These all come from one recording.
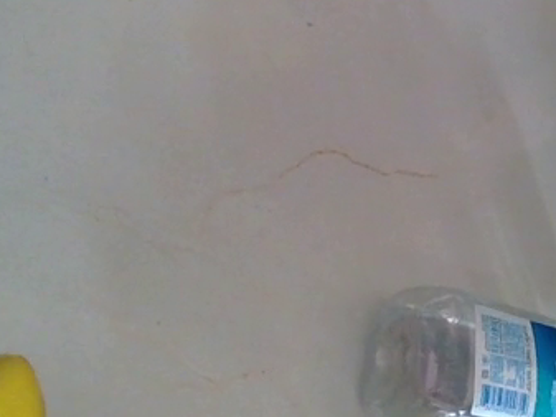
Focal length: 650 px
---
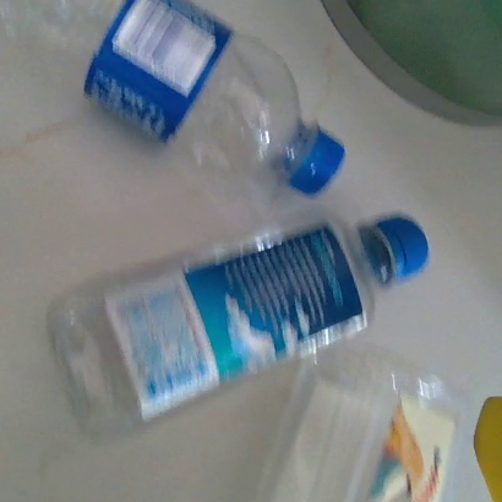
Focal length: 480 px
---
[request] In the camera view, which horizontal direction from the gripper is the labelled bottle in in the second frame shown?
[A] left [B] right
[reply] [A]
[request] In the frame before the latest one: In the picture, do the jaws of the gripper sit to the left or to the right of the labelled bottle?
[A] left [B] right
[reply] [A]
